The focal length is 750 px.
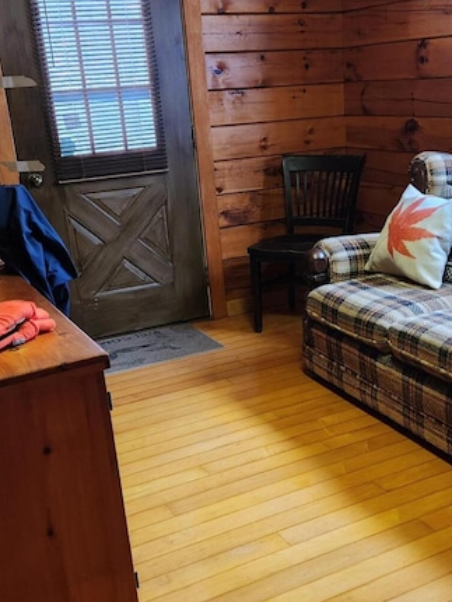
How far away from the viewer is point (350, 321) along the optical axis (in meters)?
3.07

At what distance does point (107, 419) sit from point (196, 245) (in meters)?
2.70

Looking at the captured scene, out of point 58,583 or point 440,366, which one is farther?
point 440,366

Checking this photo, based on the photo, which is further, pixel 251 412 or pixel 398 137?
pixel 398 137

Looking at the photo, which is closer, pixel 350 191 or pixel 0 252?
pixel 0 252

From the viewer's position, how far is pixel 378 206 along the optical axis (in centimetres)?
441

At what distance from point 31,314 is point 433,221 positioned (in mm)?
1931

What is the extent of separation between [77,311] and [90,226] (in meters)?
0.48

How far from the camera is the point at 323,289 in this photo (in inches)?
132

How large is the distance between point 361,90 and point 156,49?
48.8 inches

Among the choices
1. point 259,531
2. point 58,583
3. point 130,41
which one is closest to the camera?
point 58,583

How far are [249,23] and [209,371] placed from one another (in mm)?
2007

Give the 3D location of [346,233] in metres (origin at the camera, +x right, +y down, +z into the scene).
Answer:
(0.70, -0.39, 4.28)

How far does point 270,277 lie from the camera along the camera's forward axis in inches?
180

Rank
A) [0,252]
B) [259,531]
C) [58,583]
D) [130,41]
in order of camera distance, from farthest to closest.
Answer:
[130,41]
[0,252]
[259,531]
[58,583]

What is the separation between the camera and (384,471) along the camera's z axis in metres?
2.65

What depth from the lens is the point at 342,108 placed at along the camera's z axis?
462 cm

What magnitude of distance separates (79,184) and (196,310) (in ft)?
3.31

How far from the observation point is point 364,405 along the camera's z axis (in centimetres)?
317

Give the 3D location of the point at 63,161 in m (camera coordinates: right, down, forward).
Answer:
(-0.83, -0.72, 3.96)

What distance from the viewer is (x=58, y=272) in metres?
2.96

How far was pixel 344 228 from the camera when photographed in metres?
4.30

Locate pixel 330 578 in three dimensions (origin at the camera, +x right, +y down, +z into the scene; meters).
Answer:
(0.30, 0.80, 2.10)
